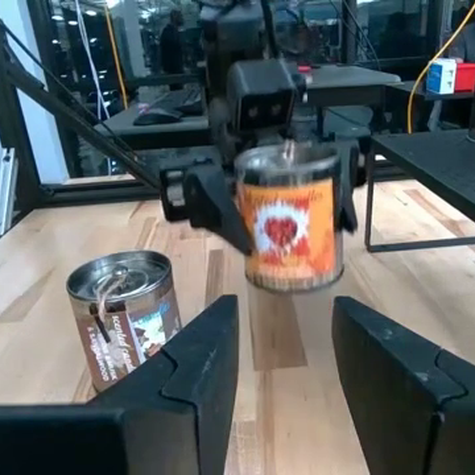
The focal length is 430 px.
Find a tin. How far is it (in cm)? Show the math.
Location: (122, 296)
Endpoints: (78, 330), (176, 304)
Apparent size = sqrt((176 - 78)**2 + (330 - 304)**2) = 101 px
Real size ~ 7.0 cm
Distance from the camera = focal length * real size / apparent size = 430 * 7.0 / 101 = 29.8 cm
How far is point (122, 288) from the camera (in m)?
0.307
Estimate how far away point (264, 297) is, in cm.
45.0
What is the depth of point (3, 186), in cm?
70.3
